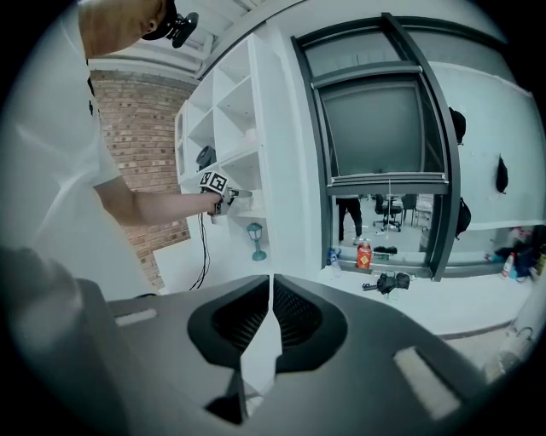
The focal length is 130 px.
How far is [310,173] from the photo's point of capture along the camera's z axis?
0.749m

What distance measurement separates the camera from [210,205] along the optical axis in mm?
427

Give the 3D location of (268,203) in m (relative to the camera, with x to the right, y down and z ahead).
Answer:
(-0.019, -0.040, 0.457)

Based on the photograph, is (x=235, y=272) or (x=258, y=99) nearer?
(x=258, y=99)

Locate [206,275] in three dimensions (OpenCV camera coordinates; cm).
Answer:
(-31.2, 28.8, 53.3)

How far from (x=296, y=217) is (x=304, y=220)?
0.094 metres

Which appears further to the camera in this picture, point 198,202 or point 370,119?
point 370,119

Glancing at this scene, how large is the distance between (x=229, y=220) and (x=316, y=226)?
564mm

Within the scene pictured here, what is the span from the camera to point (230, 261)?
0.643 m

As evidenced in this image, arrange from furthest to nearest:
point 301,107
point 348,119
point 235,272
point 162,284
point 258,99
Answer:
point 162,284, point 348,119, point 301,107, point 235,272, point 258,99

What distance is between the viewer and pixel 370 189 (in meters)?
0.719

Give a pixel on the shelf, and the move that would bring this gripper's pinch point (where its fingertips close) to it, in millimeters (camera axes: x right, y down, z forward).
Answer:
(257, 111), offset (-52, -426, 290)

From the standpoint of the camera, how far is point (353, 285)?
769mm

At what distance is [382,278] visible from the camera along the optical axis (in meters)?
0.650

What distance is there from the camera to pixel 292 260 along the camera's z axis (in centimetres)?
58.5

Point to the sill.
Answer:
(444, 299)

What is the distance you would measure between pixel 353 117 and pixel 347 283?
122.2 centimetres

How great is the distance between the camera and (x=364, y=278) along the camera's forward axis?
2.598 ft

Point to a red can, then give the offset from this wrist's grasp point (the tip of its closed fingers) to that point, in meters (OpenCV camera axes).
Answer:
(364, 255), offset (0.693, 0.256, 0.725)

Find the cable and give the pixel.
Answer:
(206, 251)

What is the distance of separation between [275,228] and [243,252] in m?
0.339

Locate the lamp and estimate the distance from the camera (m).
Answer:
(254, 238), 0.600 m
